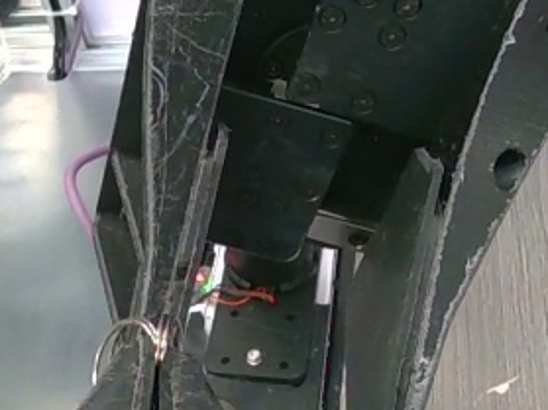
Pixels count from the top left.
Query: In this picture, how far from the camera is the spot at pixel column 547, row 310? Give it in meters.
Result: about 0.539 meters
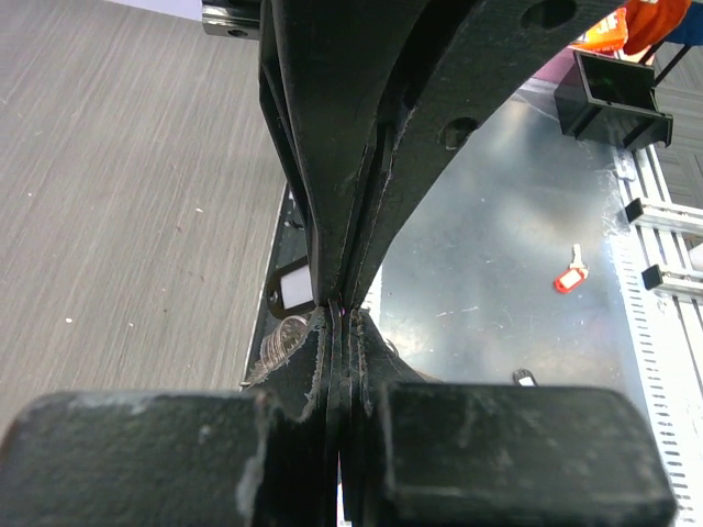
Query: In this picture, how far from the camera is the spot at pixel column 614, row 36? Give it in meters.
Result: about 0.700 meters
